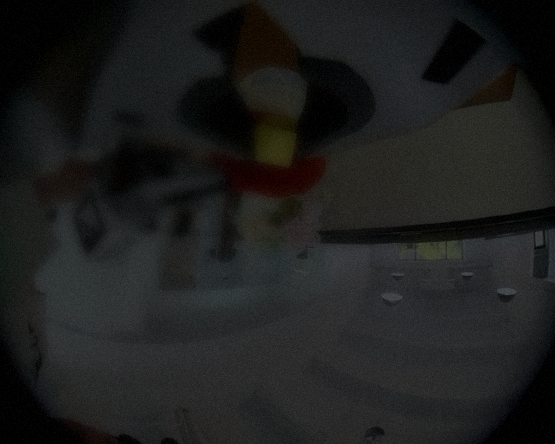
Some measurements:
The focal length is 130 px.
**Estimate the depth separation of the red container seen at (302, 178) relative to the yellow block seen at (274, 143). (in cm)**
13 centimeters.

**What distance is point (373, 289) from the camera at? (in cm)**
402 centimeters.

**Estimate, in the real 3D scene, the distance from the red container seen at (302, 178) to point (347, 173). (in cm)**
19 centimeters.

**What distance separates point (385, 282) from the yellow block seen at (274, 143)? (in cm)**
585 centimeters.

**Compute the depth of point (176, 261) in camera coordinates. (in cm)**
321 centimeters.

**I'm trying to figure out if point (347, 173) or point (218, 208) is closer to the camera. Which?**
Point (347, 173).

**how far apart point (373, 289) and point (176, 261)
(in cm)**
683 centimeters.

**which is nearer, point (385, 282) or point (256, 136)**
Point (256, 136).

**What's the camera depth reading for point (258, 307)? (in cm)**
335 centimeters.

